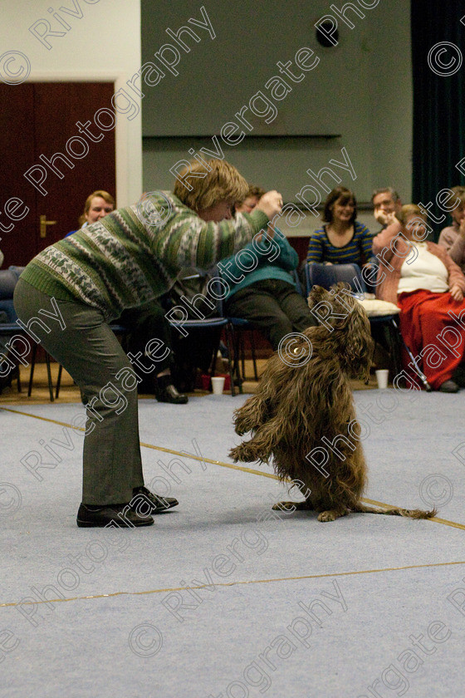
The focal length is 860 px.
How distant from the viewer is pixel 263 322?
5.51 metres

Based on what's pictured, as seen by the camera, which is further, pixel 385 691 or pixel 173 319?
pixel 173 319

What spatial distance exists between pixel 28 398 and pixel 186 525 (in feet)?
11.0

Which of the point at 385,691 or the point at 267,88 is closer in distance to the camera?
the point at 385,691

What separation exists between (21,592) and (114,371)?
78 centimetres

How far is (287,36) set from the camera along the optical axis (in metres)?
8.95

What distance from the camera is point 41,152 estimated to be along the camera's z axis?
290 inches

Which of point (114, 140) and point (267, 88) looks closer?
point (114, 140)

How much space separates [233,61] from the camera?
8.88m

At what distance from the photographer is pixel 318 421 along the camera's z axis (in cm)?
263

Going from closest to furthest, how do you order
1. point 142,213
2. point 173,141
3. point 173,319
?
point 142,213
point 173,319
point 173,141

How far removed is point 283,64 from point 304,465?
284 inches

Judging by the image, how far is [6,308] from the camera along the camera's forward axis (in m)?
5.63

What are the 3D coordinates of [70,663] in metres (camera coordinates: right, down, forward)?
(-0.31, 0.60, 1.63)

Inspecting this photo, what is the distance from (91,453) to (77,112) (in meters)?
5.28

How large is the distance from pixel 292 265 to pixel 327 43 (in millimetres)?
4243

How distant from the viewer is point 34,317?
2566 mm

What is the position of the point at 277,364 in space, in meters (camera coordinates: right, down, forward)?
(0.14, 0.05, 2.73)

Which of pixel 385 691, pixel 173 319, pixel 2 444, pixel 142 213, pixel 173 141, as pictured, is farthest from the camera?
pixel 173 141

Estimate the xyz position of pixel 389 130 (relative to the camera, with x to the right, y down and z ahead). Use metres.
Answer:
(1.66, -2.30, 9.10)

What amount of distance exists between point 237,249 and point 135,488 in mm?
863

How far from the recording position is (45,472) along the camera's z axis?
3.45m

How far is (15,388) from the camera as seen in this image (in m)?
6.32
